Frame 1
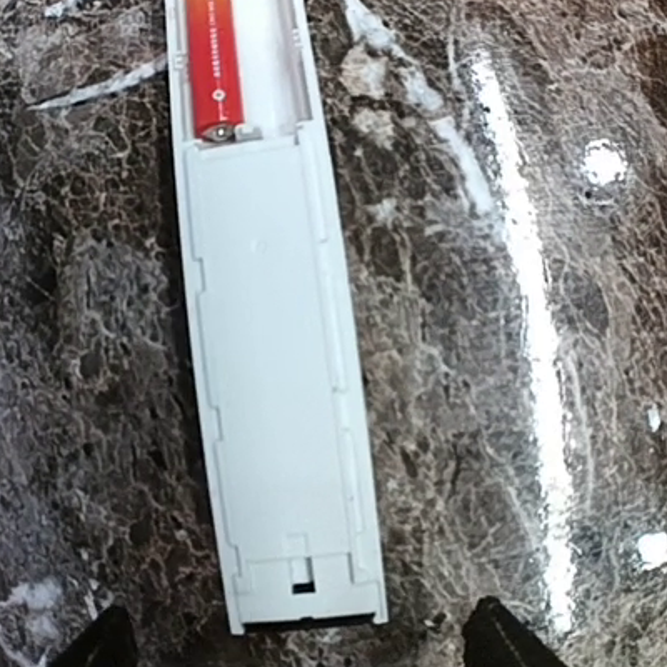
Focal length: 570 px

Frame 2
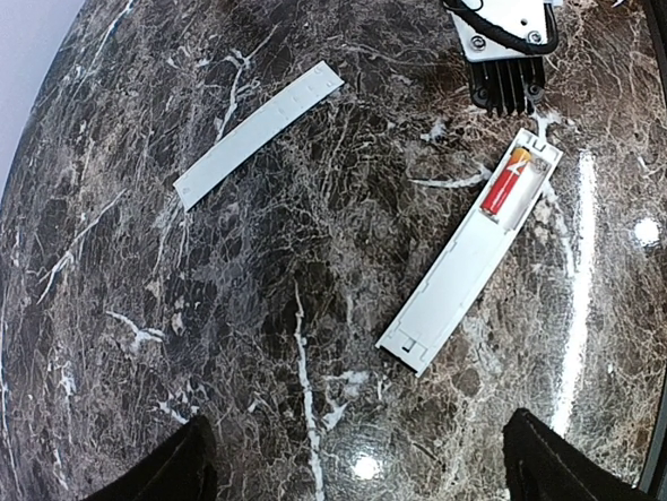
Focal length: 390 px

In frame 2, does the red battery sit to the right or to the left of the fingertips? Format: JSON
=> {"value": "right"}
